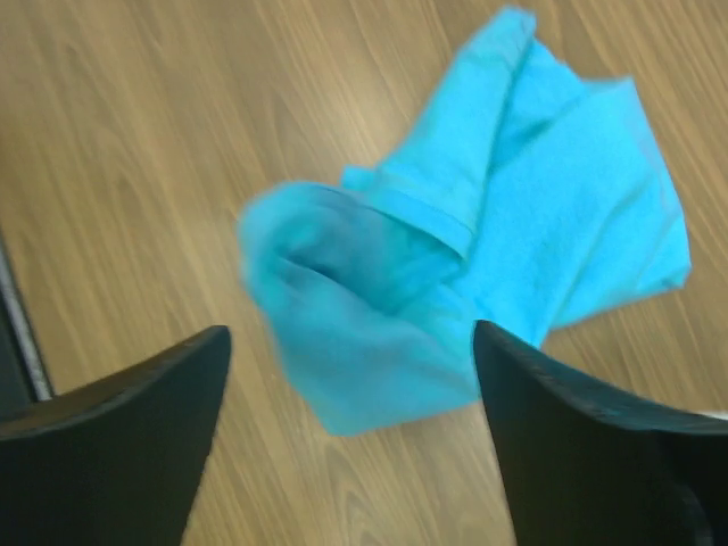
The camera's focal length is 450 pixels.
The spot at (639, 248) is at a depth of twenty-eight centimetres.
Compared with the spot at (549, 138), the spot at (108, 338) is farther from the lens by seven centimetres.
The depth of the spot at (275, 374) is thirty-three centimetres.
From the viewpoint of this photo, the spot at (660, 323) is thirty-one centimetres away.
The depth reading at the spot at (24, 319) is thirty-five centimetres.
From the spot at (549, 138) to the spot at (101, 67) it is thirty-five centimetres.
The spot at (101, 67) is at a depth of thirty-six centimetres.
